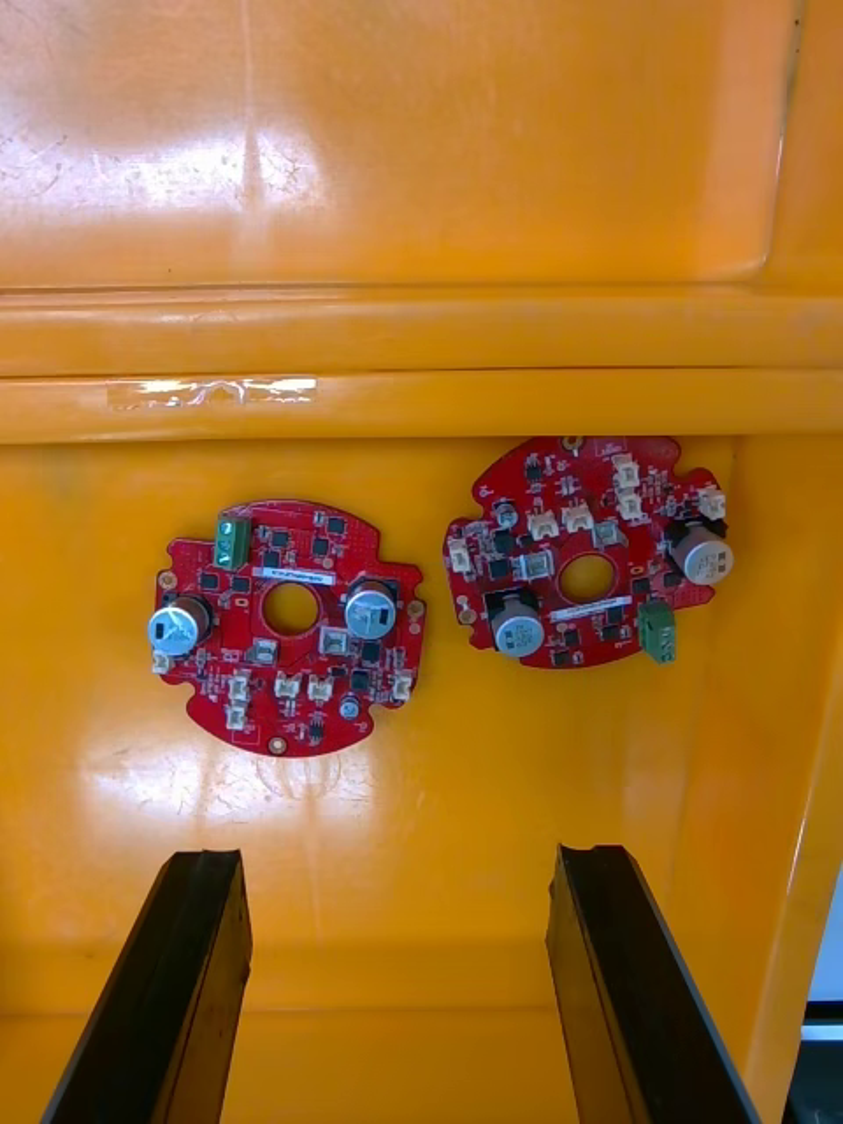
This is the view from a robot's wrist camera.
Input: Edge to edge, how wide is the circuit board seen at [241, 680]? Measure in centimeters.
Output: That'd be about 8.7cm.
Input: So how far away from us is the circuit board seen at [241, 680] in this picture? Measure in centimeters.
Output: About 23.6cm from the camera.
